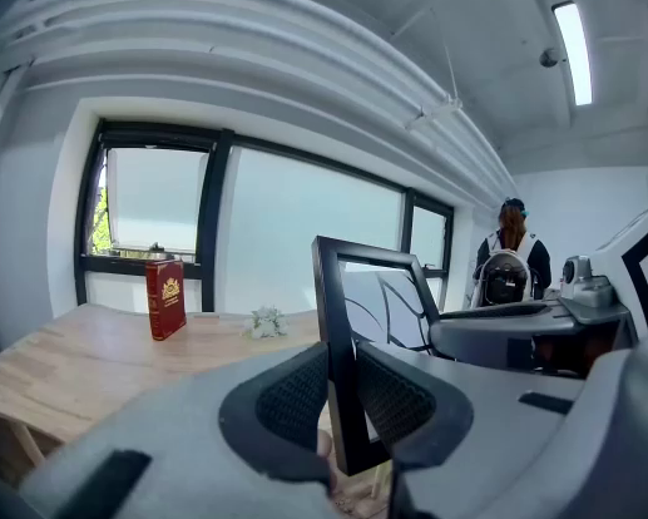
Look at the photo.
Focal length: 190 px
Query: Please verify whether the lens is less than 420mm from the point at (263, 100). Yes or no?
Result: no
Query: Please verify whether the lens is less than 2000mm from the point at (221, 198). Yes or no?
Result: yes
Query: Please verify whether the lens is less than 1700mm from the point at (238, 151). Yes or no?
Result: yes
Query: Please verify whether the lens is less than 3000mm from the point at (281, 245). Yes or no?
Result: yes
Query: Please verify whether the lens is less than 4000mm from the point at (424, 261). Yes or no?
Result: yes
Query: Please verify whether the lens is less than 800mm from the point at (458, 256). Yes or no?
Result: no
